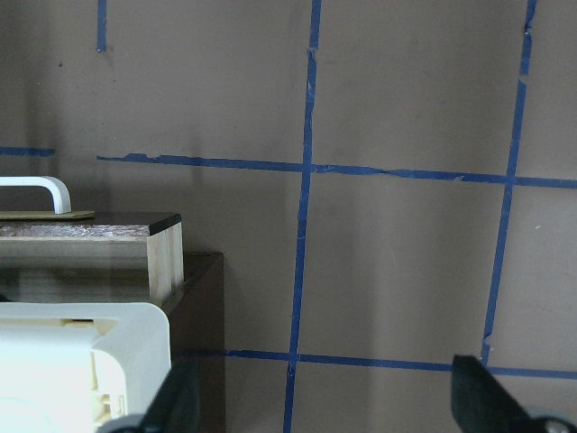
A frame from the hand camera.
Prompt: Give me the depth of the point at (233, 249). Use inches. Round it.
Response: 20 inches

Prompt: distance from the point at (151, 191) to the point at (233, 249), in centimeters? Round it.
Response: 12 centimeters

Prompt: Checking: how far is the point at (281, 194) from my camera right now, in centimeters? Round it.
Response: 50 centimeters

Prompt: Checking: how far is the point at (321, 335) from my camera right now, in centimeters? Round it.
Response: 52 centimeters

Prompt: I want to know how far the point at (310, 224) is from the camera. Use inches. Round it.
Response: 20 inches

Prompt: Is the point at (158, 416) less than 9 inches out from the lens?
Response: yep

